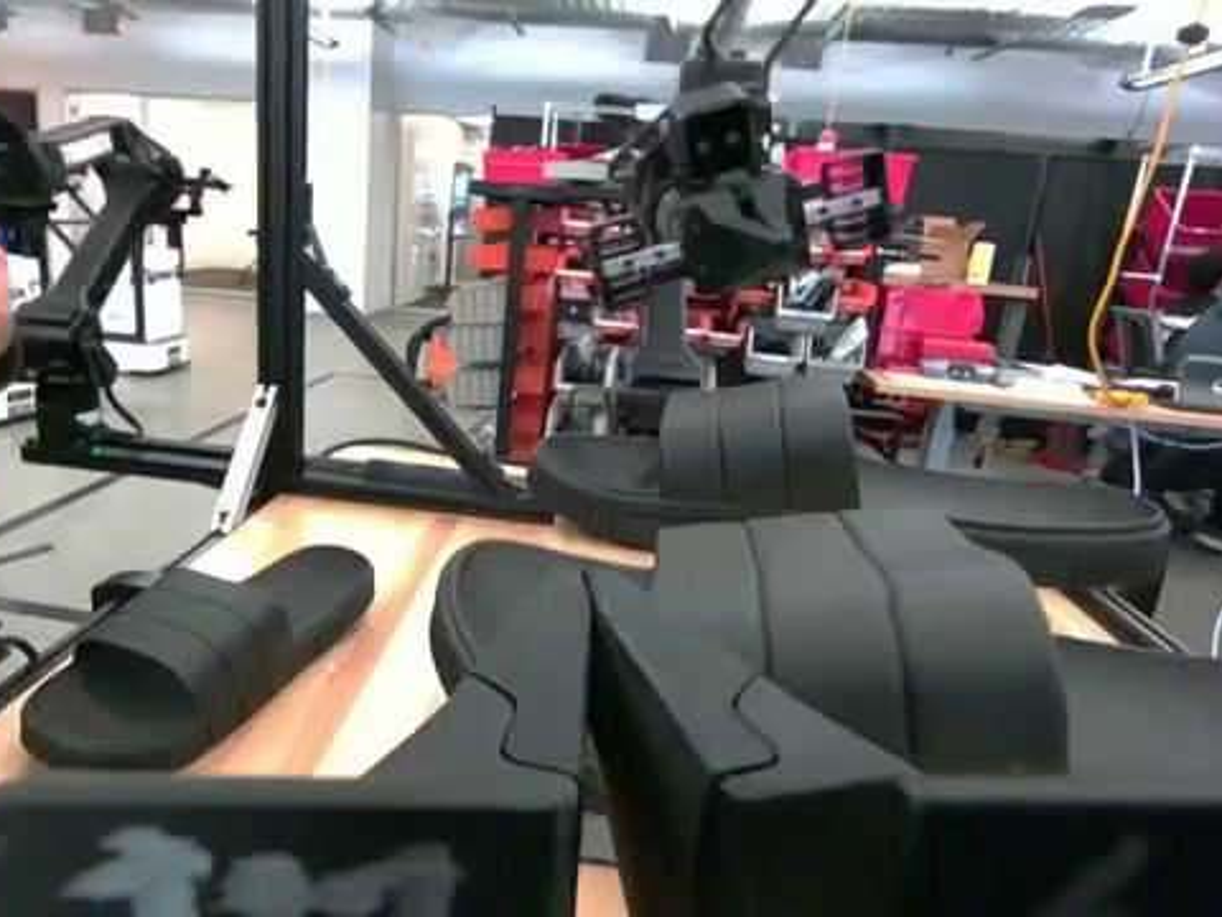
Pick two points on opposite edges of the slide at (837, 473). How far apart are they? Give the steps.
True size ≈ 26.5 cm
Edge pixels: (541, 445), (1154, 504)
Size in pixels = √((1154 − 541)² + (504 − 445)²) = 616 px
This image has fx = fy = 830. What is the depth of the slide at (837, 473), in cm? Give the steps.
Distance = focal length × true size / size in pixels = 830 × 26.5 / 616 = 35.7 cm
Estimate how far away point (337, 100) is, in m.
4.739
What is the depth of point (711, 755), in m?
0.060
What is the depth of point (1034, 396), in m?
2.022
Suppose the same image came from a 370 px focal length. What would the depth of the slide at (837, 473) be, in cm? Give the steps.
Distance = focal length × true size / size in pixels = 370 × 26.5 / 616 = 15.9 cm
